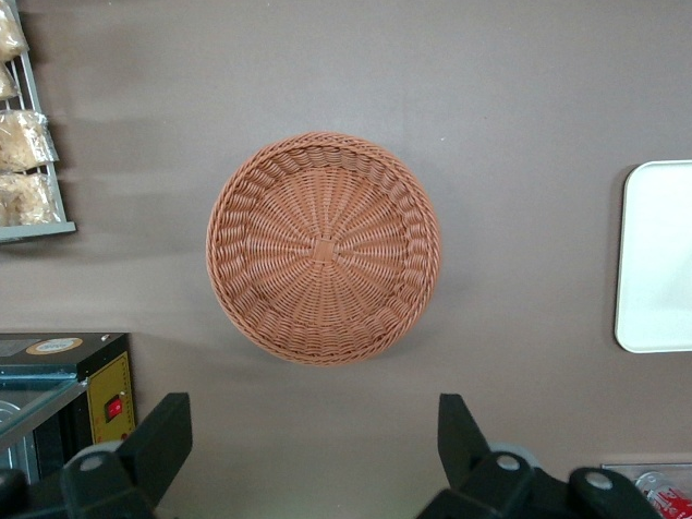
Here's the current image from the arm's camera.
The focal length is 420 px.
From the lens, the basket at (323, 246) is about 57 cm away.
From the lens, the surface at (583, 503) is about 9 cm away.
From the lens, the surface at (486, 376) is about 60 cm away.
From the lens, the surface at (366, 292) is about 58 cm away.
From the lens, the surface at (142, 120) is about 56 cm away.
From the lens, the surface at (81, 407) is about 48 cm away.
